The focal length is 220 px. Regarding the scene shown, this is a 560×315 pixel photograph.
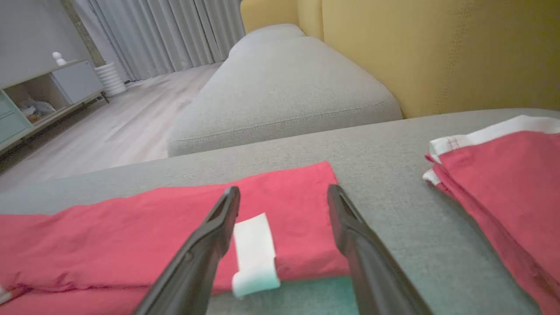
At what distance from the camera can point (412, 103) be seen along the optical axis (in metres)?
0.464

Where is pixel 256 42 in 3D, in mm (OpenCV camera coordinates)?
(-167, -912, 1471)

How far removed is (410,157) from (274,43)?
3.763 feet

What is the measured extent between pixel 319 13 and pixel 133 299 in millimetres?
1566

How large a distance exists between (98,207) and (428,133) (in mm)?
378

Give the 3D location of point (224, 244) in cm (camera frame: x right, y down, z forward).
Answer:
(-2.2, 2.8, 8.6)

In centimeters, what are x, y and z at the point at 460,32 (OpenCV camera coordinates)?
(29.5, -23.5, 33.9)

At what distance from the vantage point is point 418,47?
1.365 feet

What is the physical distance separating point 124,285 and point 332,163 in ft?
0.687

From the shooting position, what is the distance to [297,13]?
2.215m

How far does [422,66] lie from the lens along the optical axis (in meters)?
0.418

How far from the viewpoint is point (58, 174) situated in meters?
1.241

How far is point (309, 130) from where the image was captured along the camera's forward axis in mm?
460

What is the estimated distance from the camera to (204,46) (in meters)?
3.125

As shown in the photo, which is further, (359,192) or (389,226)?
(359,192)

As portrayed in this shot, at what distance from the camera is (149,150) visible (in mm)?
1250

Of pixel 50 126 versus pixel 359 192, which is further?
pixel 50 126

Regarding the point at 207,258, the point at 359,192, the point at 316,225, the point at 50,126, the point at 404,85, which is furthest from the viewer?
the point at 50,126

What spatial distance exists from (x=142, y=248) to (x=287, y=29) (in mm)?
1952

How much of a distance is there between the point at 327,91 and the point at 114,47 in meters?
3.961

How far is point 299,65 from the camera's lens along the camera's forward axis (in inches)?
25.92

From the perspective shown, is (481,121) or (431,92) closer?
(481,121)

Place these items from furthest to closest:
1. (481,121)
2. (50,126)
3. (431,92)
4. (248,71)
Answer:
1. (50,126)
2. (248,71)
3. (431,92)
4. (481,121)
